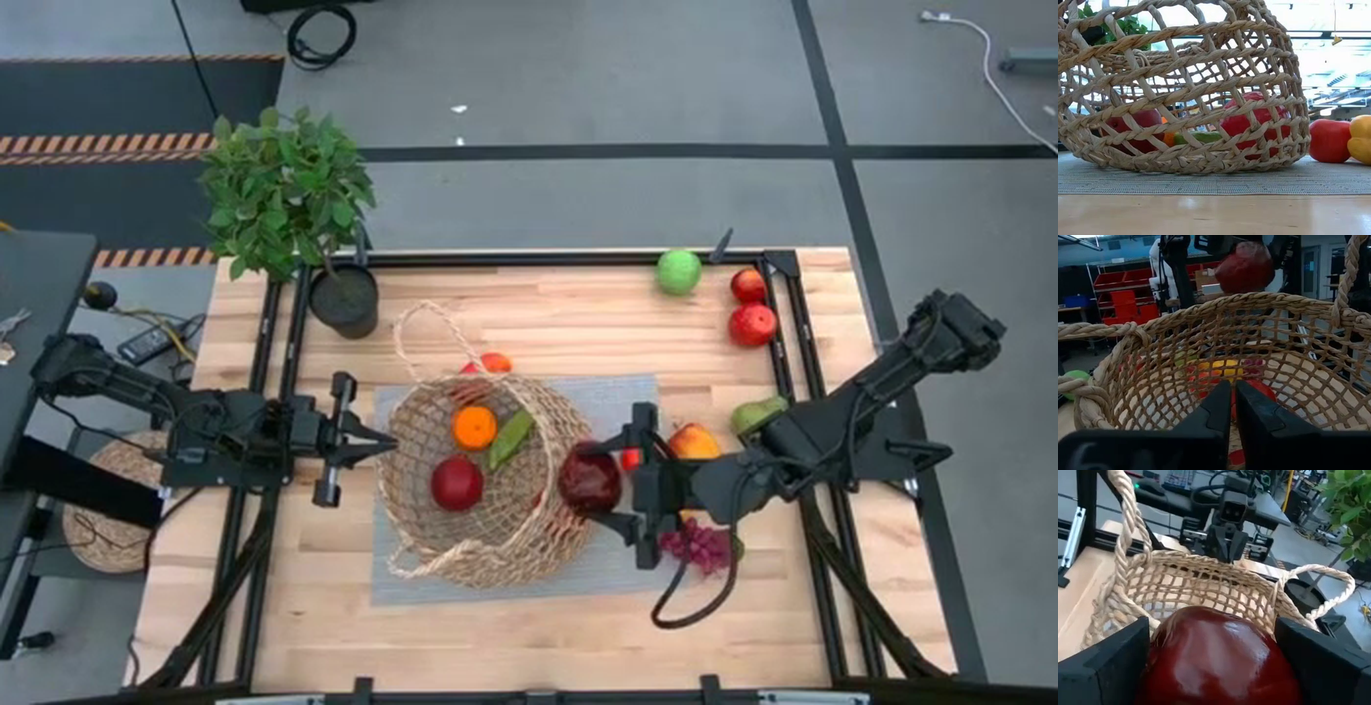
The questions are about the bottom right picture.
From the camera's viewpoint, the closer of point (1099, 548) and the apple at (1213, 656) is the apple at (1213, 656).
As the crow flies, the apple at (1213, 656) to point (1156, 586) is 0.33 metres.
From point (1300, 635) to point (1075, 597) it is 0.48 metres.
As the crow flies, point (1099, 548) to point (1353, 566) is 3.91 metres.
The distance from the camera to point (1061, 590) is 0.43 metres.
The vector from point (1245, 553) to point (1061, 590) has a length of 0.41 metres.
